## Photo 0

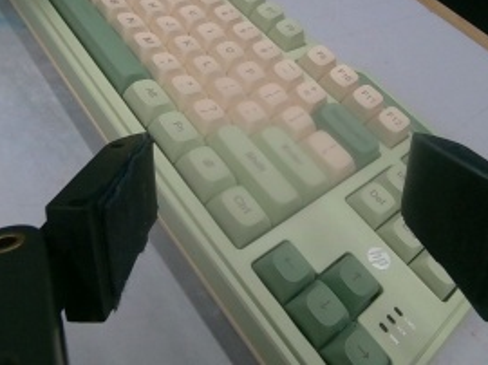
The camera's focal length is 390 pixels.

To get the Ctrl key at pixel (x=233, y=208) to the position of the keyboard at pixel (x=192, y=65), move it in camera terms 2.4 centimetres to the left, 6.7 centimetres up and 5.1 centimetres forward.
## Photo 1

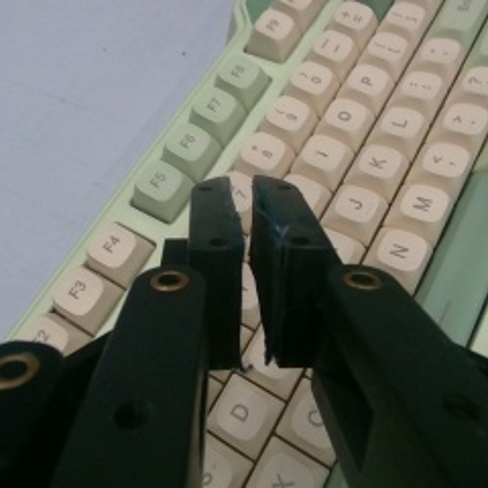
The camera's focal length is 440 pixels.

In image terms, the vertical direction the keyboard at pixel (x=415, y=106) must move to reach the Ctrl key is down.
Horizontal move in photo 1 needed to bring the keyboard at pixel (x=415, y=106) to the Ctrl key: left.
